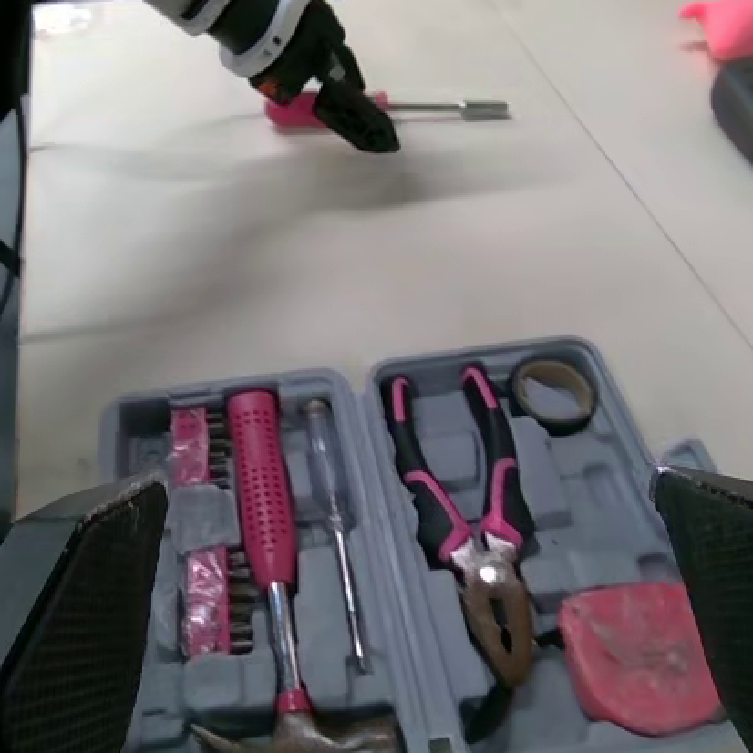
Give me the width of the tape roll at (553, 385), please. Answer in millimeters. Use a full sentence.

To fit around the tape roll at (553, 385), the fingers should spread 44 millimeters.

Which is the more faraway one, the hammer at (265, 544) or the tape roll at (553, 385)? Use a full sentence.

Between the hammer at (265, 544) and the tape roll at (553, 385), the more distant from the lens is the tape roll.

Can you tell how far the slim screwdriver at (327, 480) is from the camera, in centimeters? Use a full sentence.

The slim screwdriver at (327, 480) lies at roughly 32.8 centimeters from the camera.

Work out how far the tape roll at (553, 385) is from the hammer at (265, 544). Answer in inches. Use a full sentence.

The tape roll at (553, 385) and the hammer at (265, 544) sit about 6.6 inches from each other.

